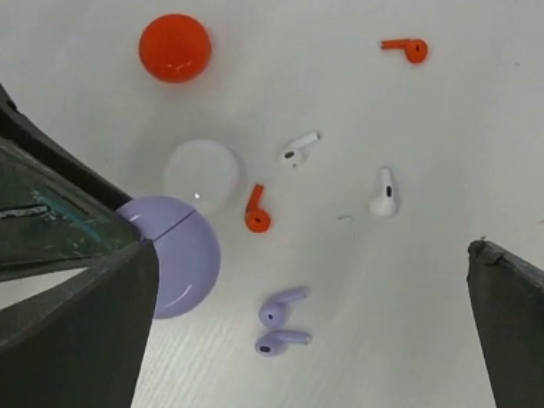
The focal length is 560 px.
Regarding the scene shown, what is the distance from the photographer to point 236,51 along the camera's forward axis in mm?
394

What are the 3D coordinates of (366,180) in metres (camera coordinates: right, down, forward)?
(0.062, -0.016, 0.361)

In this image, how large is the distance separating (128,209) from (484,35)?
0.277 m

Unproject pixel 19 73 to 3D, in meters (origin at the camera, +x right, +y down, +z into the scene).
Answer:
(-0.181, -0.094, 0.414)

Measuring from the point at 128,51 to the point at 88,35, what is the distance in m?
0.034

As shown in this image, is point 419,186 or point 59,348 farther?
point 419,186

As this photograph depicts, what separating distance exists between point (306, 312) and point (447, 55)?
0.196 metres

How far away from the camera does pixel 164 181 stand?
375mm

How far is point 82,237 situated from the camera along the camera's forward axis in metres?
0.211

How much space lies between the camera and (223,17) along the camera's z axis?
1.316 feet

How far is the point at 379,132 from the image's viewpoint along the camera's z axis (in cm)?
36.7

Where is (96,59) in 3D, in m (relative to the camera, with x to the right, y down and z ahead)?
(-0.124, -0.103, 0.408)

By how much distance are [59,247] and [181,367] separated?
0.166m

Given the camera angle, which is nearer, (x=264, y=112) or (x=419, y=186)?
(x=419, y=186)

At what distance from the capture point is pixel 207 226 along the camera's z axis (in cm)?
23.2

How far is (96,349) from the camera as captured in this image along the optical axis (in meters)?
0.112

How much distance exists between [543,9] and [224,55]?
0.736 ft

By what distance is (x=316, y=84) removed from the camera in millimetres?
381

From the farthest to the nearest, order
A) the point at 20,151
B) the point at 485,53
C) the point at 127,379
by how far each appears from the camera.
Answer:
the point at 485,53, the point at 20,151, the point at 127,379

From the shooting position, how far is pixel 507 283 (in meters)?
0.115

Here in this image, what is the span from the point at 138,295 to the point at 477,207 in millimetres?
266

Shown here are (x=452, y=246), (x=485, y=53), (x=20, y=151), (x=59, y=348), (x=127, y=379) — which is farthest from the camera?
(x=485, y=53)
